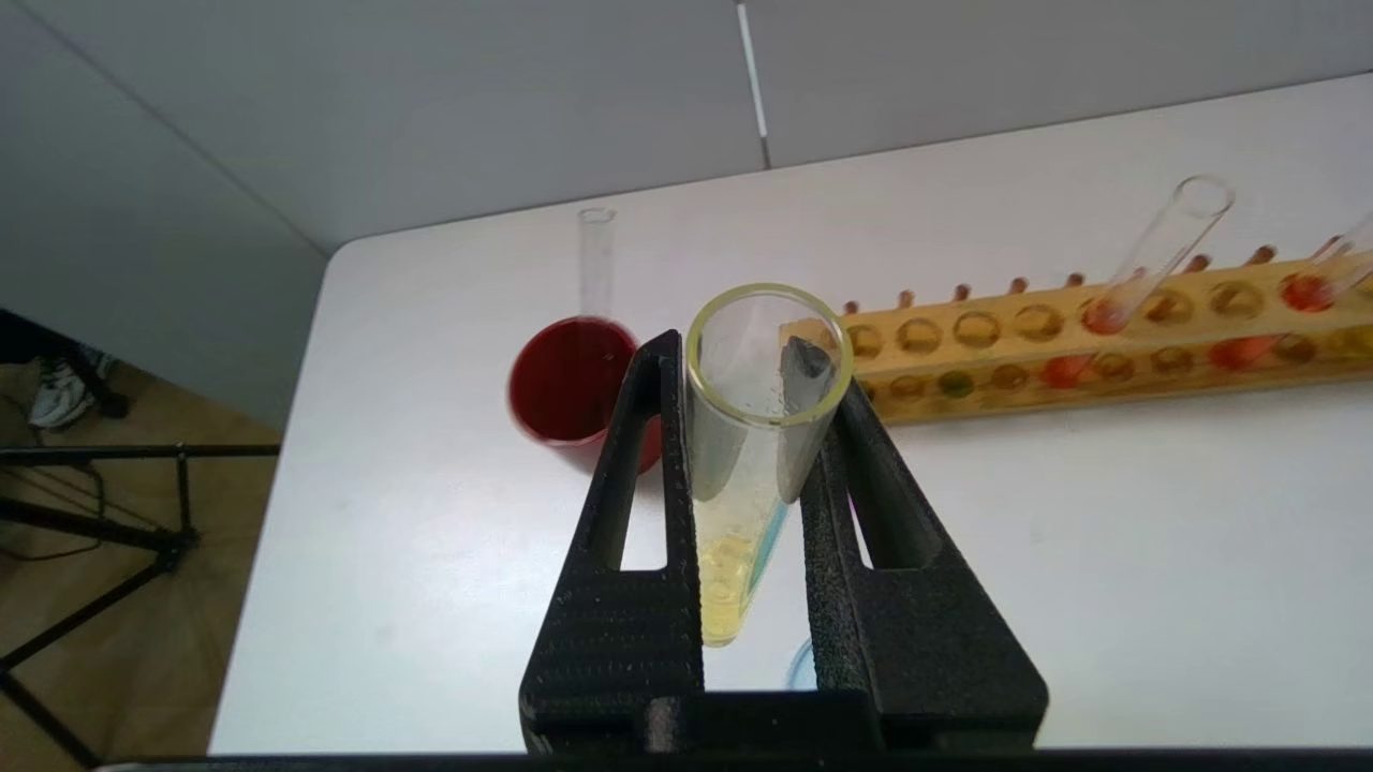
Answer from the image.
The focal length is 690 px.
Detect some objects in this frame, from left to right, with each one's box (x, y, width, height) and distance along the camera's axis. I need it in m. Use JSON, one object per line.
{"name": "shoe", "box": [29, 345, 85, 84], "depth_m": 1.682}
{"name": "red cup", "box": [507, 316, 154, 157], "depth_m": 0.450}
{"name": "wooden test tube rack", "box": [841, 248, 532, 176], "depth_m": 0.356}

